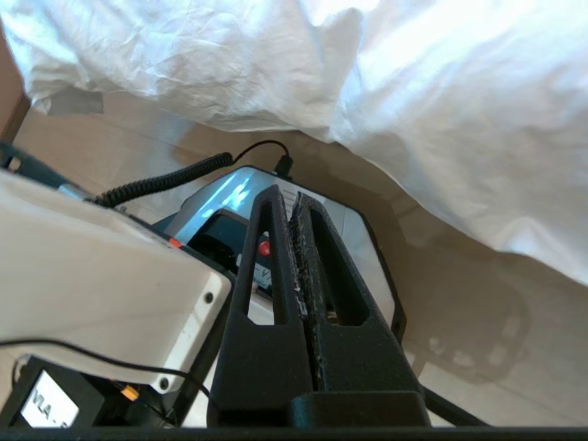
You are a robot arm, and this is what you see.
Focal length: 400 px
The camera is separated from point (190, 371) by 38.9 centimetres.
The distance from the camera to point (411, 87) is 31.4 centimetres.
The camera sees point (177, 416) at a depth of 39.6 centimetres.
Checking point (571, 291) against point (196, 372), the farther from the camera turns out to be point (571, 291).
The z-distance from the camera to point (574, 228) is 36.1 centimetres.
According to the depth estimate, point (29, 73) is 66.2 centimetres from the camera.
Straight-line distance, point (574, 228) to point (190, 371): 37.6 centimetres.
